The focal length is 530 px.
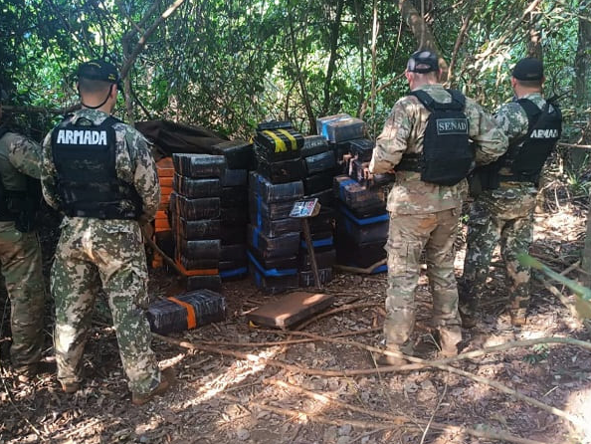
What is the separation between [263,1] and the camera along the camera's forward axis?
6950mm

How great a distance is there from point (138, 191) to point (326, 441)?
1968mm

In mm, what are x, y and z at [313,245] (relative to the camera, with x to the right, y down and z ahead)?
(186, 236, 5398)

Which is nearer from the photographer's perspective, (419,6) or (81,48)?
(81,48)

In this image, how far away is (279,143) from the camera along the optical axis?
4916 millimetres

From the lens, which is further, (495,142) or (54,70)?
(54,70)

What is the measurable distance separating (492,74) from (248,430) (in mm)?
4221

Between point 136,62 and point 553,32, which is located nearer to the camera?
point 553,32

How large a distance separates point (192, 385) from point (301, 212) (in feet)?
5.92

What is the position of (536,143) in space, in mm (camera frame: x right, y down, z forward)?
(1918, -623, 4236)

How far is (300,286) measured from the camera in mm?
5436

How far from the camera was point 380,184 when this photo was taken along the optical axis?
534cm

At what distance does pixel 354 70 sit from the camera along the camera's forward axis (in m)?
8.22

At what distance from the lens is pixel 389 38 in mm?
7205

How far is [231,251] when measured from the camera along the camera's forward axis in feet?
18.3

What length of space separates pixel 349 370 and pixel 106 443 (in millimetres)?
1708

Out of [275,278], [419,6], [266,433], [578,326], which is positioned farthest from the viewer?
[419,6]

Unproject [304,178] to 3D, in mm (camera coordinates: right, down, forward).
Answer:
(94, -438, 5321)

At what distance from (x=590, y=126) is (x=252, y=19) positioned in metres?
4.35

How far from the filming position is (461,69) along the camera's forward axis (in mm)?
5233

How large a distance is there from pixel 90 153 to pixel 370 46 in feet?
16.7

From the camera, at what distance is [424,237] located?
3.94 meters

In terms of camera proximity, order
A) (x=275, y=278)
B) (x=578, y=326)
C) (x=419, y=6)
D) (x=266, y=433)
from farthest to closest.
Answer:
(x=419, y=6)
(x=275, y=278)
(x=578, y=326)
(x=266, y=433)
